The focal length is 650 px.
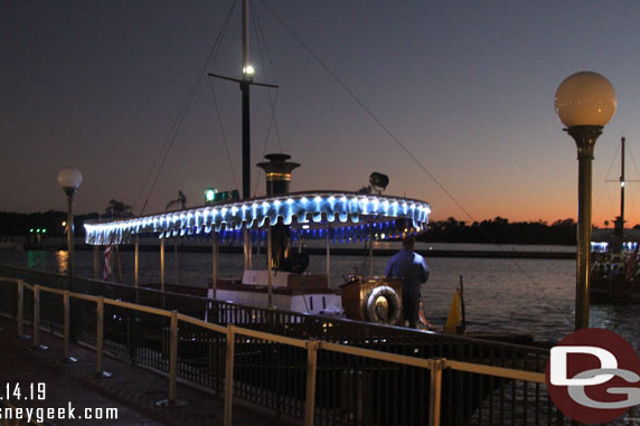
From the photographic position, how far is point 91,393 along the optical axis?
28.9ft

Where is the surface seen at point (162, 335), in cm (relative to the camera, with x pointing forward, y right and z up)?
(1042, -253, -198)

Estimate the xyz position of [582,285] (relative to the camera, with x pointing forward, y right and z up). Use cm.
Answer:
(511, 205, -57)

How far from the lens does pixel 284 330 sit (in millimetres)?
8032

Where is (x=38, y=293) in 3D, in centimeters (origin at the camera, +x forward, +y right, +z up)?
(1230, -535, -153)

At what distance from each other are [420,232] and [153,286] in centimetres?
1138

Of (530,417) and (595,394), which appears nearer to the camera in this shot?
(595,394)

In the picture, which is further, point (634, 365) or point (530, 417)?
point (530, 417)

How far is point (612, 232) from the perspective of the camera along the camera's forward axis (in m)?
75.5

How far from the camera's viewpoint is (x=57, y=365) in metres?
10.7

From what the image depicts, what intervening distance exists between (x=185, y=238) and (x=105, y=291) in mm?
7068

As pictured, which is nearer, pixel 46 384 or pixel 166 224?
pixel 46 384

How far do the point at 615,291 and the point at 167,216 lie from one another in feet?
147

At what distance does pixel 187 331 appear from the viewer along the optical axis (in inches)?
378

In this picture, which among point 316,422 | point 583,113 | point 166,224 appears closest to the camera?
point 583,113

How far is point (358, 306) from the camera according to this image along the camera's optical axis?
38.2 ft

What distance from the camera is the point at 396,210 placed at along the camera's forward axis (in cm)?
1269

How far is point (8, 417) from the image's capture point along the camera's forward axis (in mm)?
3876

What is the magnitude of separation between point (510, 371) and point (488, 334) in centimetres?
885

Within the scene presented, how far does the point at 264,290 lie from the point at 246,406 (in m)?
6.01

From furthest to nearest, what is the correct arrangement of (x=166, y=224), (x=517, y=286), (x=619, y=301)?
1. (x=517, y=286)
2. (x=619, y=301)
3. (x=166, y=224)

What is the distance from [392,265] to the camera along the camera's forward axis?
12485 mm

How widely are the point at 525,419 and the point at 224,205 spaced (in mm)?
8761
